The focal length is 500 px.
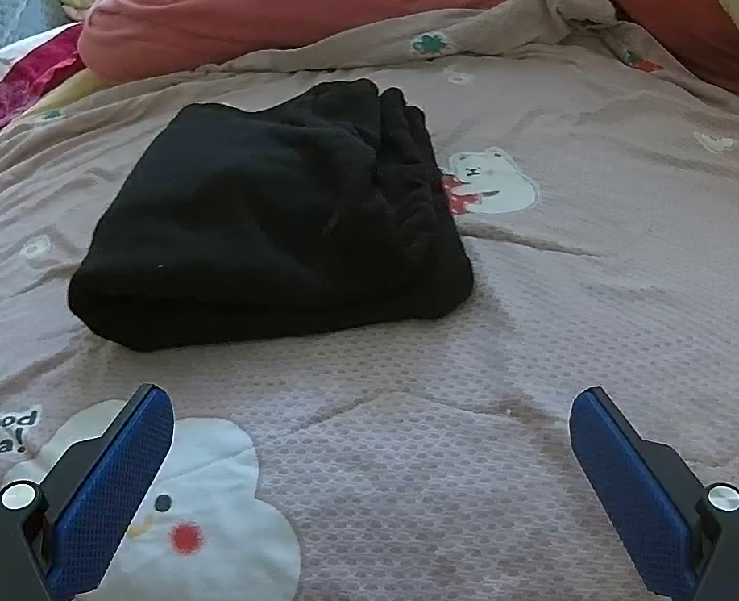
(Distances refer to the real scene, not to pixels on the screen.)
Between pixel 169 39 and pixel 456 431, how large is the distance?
2.115 ft

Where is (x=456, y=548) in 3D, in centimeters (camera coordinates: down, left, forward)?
(8.4, -2.9, 15.0)

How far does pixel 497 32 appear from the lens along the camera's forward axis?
49.4 centimetres

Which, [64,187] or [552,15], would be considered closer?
[64,187]

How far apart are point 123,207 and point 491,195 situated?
0.741ft

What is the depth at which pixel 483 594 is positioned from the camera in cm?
13.8

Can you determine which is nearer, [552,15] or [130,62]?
[552,15]

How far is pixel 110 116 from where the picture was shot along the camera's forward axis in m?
0.537

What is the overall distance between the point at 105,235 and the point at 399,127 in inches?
7.86

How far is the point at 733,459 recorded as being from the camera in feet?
0.471

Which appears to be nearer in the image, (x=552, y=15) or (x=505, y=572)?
(x=505, y=572)

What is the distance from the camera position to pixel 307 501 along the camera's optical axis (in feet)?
0.546

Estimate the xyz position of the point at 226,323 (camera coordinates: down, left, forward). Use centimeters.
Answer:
(1.2, 7.1, 23.9)

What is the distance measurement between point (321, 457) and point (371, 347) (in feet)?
0.202

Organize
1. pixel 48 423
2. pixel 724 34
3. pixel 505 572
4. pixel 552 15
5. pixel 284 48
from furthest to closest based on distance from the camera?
pixel 284 48 → pixel 552 15 → pixel 724 34 → pixel 48 423 → pixel 505 572

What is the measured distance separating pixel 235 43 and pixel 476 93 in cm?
33.8

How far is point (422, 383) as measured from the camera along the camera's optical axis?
0.668 ft

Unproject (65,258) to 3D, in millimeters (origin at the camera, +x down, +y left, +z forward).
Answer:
(-28, 240, 337)

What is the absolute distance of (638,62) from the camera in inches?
17.89

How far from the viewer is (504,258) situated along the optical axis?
25.4cm

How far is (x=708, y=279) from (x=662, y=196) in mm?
86

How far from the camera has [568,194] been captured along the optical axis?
295 mm

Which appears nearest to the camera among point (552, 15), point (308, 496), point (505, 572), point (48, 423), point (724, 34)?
point (505, 572)
